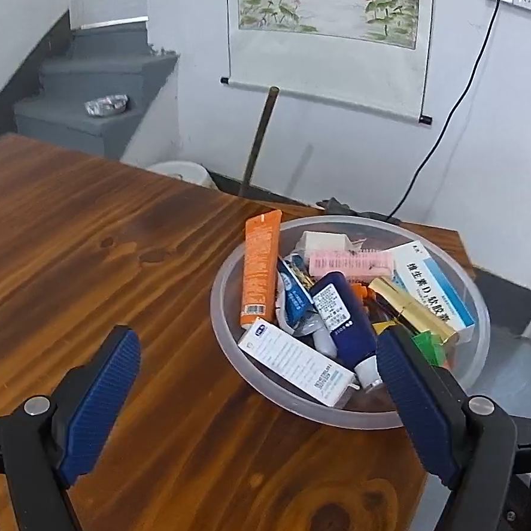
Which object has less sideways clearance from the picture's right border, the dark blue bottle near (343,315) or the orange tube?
the dark blue bottle
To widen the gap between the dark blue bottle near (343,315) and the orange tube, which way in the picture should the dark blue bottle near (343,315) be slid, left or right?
right
